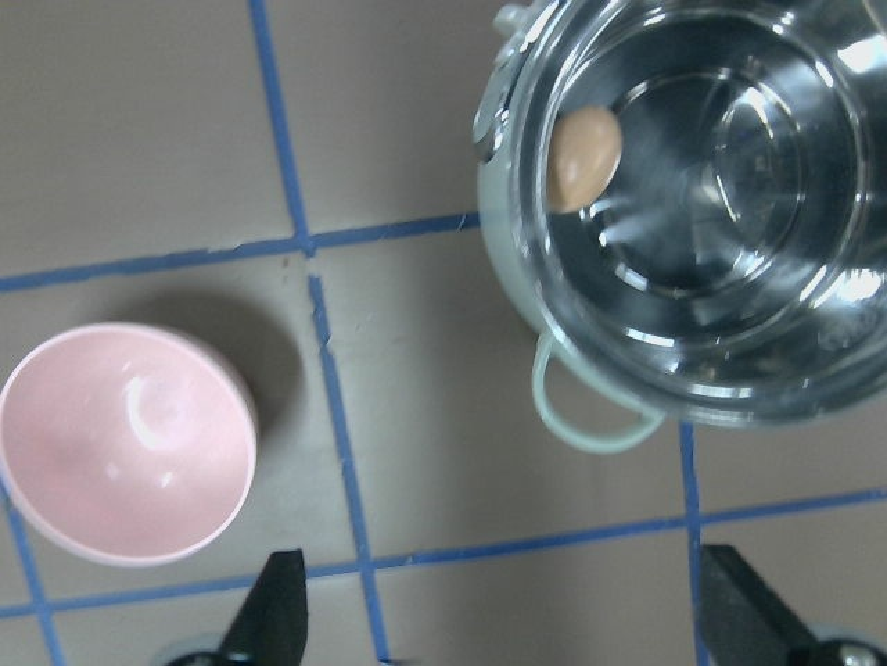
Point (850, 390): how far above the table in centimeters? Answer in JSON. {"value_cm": 11.9}
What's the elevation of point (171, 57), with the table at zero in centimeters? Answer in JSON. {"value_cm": 0.0}
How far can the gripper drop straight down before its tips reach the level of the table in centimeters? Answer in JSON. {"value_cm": 28.0}
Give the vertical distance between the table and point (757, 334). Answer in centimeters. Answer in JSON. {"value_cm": 6.4}
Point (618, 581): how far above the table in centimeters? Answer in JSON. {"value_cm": 0.0}
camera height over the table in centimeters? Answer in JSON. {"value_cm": 42.6}
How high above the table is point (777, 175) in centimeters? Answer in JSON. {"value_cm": 3.7}
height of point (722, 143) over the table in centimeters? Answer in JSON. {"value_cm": 3.7}
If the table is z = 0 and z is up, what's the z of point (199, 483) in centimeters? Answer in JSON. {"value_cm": 2.2}
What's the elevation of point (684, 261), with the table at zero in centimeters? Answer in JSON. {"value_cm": 3.8}
